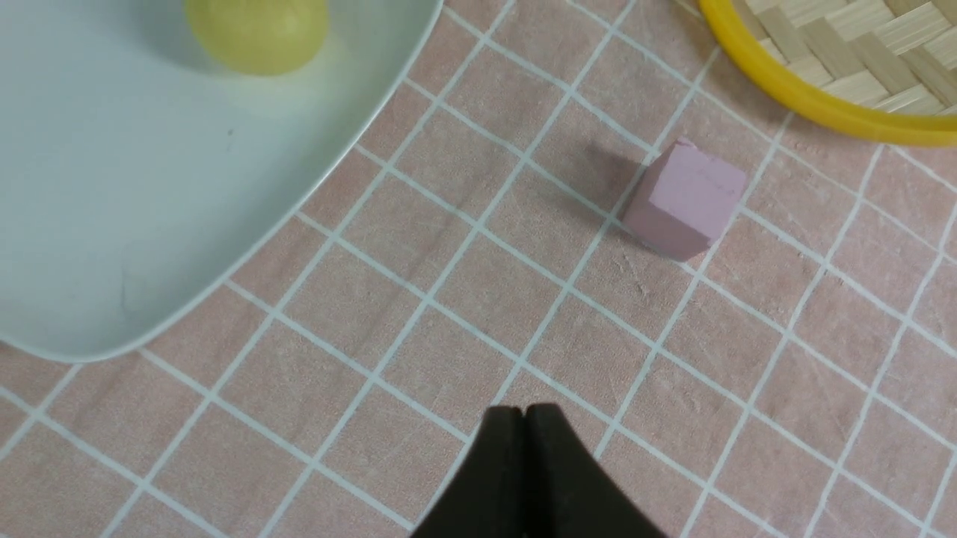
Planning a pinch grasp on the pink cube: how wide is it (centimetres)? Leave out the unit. 4.0
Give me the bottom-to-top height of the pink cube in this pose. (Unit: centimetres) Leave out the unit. 3.4
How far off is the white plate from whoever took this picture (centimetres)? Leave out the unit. 27.8
